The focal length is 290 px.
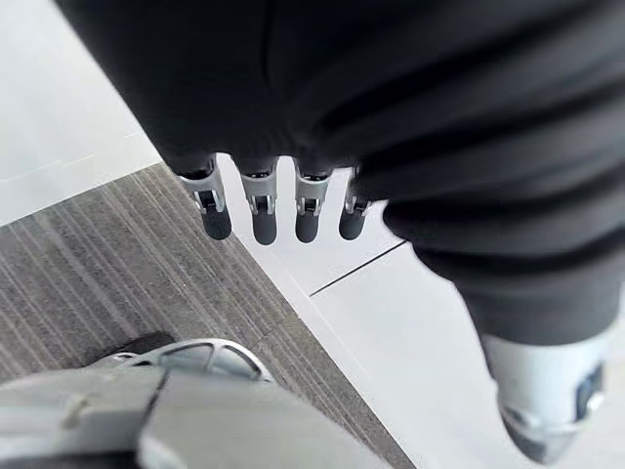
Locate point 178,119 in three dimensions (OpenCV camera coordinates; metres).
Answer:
(-0.035, -0.031, 0.073)

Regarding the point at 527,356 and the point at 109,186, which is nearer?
the point at 527,356

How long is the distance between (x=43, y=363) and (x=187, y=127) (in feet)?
2.045

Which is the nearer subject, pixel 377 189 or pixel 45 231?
pixel 377 189

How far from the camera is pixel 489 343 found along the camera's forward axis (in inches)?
3.51

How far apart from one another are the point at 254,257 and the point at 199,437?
591 millimetres

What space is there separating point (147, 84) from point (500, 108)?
6.8cm

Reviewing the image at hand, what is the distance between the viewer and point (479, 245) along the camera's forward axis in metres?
0.066

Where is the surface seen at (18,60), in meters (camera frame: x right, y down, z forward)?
(-0.314, -0.190, 0.300)

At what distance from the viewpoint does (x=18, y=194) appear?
1.553ft

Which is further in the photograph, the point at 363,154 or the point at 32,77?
the point at 32,77

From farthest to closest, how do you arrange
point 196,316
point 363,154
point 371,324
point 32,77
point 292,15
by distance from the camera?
point 196,316, point 371,324, point 32,77, point 363,154, point 292,15

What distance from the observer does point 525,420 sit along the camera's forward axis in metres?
0.109

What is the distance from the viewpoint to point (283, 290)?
66.2 centimetres

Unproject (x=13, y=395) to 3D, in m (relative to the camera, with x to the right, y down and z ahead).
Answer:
(-0.126, 0.062, 0.118)

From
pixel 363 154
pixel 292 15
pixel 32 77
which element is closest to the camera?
pixel 292 15

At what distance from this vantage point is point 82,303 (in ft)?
1.723

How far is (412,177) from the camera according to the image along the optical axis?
0.213 feet

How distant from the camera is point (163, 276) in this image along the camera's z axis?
23.23 inches

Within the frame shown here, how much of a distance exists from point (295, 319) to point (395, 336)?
25.1cm

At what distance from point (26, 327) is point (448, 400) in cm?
68.4

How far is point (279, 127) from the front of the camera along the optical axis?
0.242 ft

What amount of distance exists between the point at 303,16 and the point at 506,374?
0.114 m
